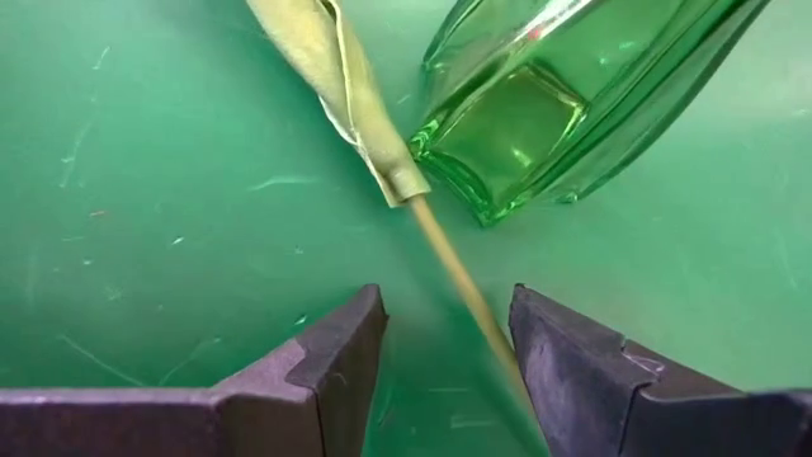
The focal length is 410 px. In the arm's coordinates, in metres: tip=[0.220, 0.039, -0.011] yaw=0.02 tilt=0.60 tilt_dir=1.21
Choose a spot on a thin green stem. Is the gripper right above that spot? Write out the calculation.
Thin green stem: at (463, 286)
Going straight down, the gripper lands at: (443, 304)
Error right in the picture ≈ 0.006 m
Error up in the picture ≈ 0.005 m
Picture right, in the arm's axes = (cos(yaw), sin(yaw)) = (cos(0.02), sin(0.02)) = (1.000, 0.020)
Picture up, in the arm's axes = (-sin(yaw), cos(yaw)) = (-0.020, 1.000)
Move = error right × picture right + error up × picture up = 0.006 × (1.000, 0.020) + 0.005 × (-0.020, 1.000) = (0.006, 0.005) m
New position = tip + move = (0.220, 0.039) + (0.006, 0.005) = (0.226, 0.044) m
Length of the move = √(0.006² + 0.005²) = 0.008 m
Lined up (within 0.02 m)? 0.008 < 0.02, so yes
